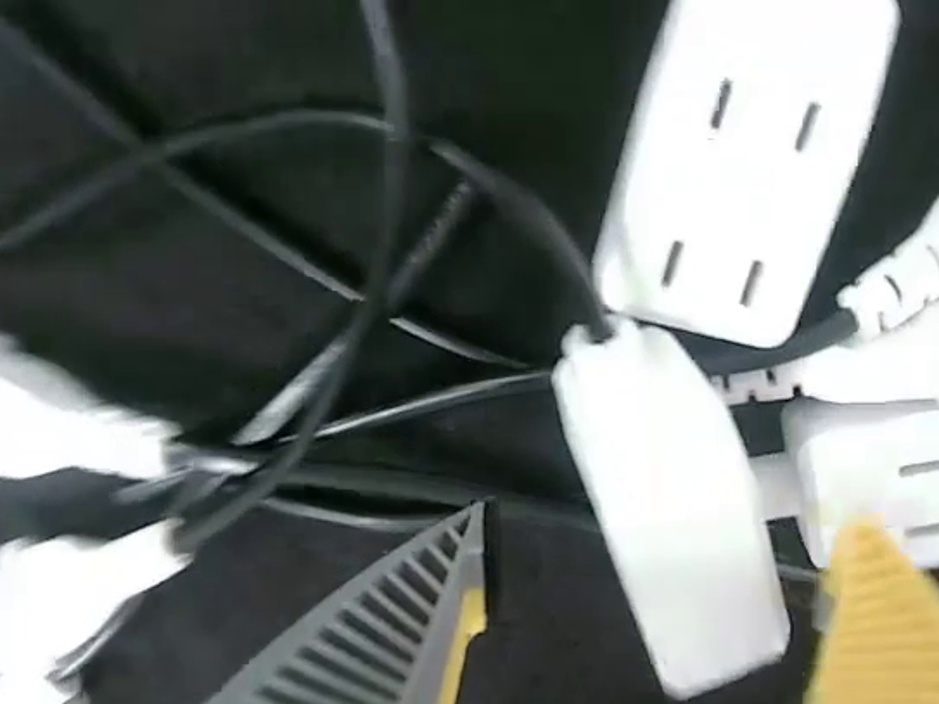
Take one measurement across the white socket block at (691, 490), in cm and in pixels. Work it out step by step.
True span ≈ 2.2 cm
Edges: (600, 525), (751, 467)
Apparent span = √((751 - 600)² + (525 - 467)²) = 162 px
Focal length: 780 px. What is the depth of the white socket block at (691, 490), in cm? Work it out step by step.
Depth = focal length · true span / apparent span = 780 · 2.2 / 162 = 10.6 cm
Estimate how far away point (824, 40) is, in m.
0.098
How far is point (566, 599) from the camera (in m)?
0.151
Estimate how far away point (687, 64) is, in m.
0.099
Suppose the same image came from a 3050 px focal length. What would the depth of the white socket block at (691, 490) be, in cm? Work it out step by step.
Depth = focal length · true span / apparent span = 3050 · 2.2 / 162 = 41.4 cm
